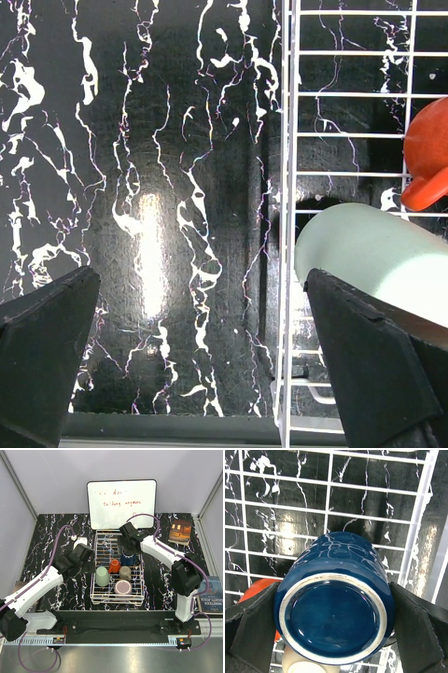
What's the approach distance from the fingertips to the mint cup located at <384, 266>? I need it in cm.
approximately 0.7 cm
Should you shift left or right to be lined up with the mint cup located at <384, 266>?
right
